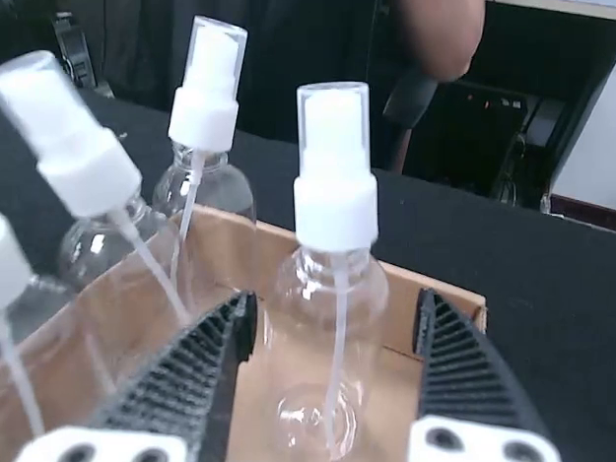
Q1. Report the depth value at the surface at <552, 104>. A rough figure will do.
A1. 61 in.

Q2. Not the pixel distance, the real one: how far is the surface at <552, 104> from the surface at <82, 358>? A rough figure will do.
A2. 69 in.

Q3. Determine whether the surface at <208, 89> is positioned at a distance of less than 20 in from the camera.
A3. Yes.

Q4. Please report the distance between the lens and the surface at <143, 33>. A rough figure will do.
A4. 23 in.

Q5. What's the depth of the surface at <82, 358> in this frame? A rough figure will do.
A5. 6 in.

Q6. Work out which of the surface at <45, 107> and the surface at <478, 165> is closer to the camera.
A6. The surface at <45, 107>.

Q7. What is the direct line distance between the surface at <596, 41> and the surface at <208, 89>? A rough figure will do.
A7. 64 in.

Q8. What's the distance from my viewpoint to the surface at <596, 41>? A rough figure will do.
A8. 55 in.

